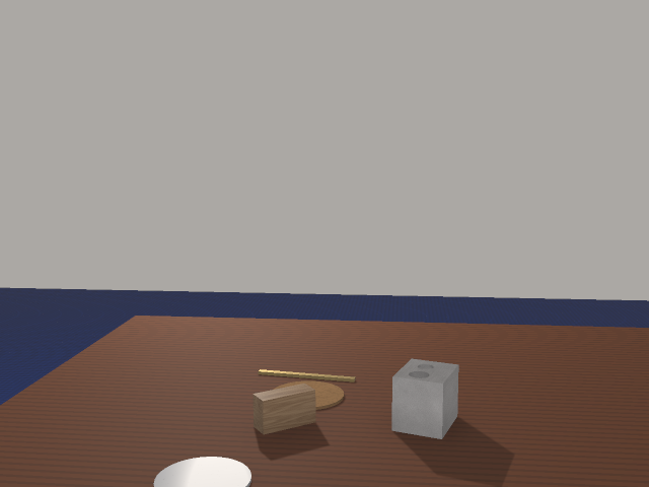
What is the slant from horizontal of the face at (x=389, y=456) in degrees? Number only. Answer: 0
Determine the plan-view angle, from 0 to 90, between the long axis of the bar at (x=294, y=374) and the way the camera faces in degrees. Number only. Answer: 76
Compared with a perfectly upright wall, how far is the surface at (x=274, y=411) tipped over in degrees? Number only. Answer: 0
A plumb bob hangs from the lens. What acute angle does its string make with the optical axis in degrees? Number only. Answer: 81
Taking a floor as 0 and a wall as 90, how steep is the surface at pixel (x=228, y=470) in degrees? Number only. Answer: 0
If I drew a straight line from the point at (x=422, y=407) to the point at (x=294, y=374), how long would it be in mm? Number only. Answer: 266
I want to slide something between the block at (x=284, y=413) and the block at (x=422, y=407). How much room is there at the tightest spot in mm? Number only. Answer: 96
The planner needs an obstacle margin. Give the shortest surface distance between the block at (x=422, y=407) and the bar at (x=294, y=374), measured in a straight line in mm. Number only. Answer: 124
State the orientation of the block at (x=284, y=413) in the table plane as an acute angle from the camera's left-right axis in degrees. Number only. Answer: 31
